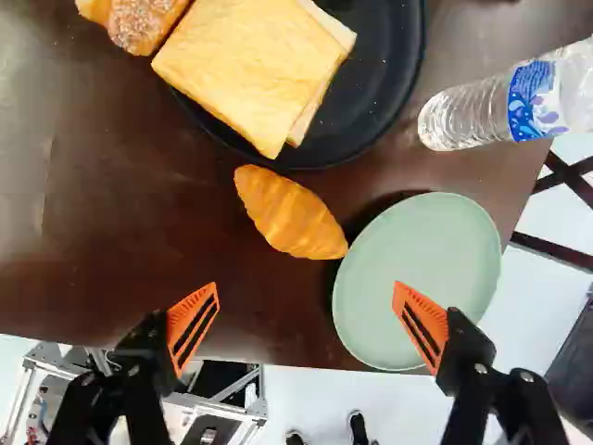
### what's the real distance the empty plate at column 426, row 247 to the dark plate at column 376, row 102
About 188 millimetres.

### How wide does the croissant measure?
About 64 millimetres.

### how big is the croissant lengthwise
About 132 millimetres.

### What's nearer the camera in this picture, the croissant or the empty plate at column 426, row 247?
The croissant.

